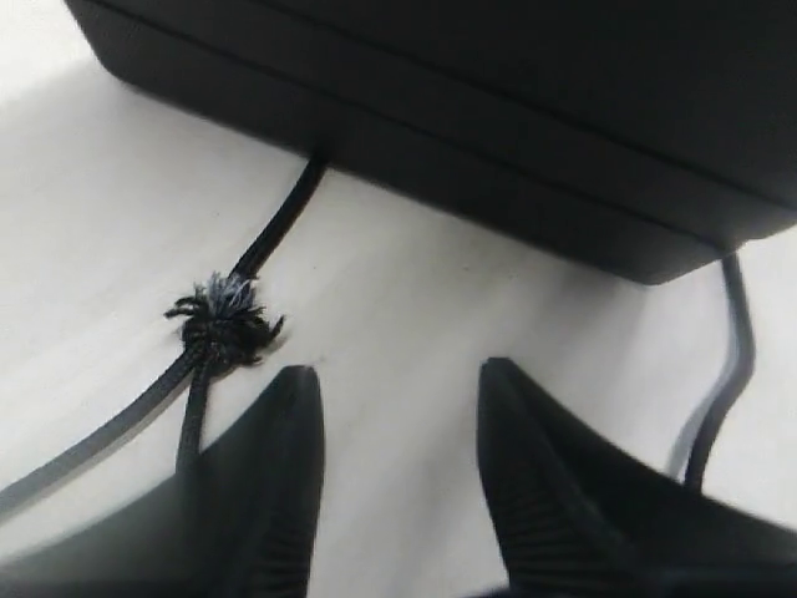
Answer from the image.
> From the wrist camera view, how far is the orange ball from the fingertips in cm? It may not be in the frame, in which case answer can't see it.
can't see it
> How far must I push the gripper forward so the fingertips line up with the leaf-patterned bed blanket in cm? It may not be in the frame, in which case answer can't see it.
can't see it
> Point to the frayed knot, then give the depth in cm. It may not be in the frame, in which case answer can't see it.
<226, 322>, 23.0 cm
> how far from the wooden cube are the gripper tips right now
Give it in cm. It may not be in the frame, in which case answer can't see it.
can't see it
